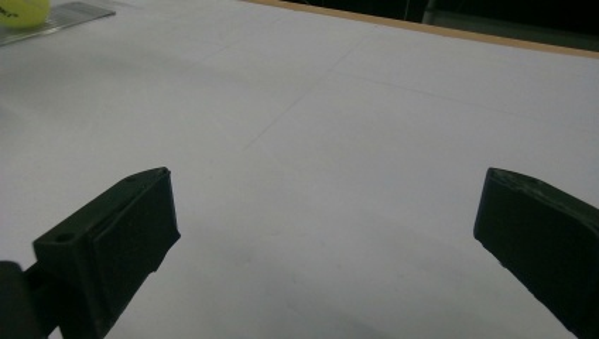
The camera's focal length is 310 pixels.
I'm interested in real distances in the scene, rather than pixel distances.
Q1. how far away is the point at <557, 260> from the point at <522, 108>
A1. Just about 8.8 inches.

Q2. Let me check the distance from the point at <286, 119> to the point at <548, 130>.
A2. ~7.6 inches

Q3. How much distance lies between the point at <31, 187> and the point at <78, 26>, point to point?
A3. 11.2 inches

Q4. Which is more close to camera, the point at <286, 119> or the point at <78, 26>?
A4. The point at <286, 119> sits closer.

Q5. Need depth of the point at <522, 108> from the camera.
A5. Roughly 9.7 inches.

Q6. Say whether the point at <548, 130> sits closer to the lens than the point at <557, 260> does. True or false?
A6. false

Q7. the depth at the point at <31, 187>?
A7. Its depth is about 6.8 inches.

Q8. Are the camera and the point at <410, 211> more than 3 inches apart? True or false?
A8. true

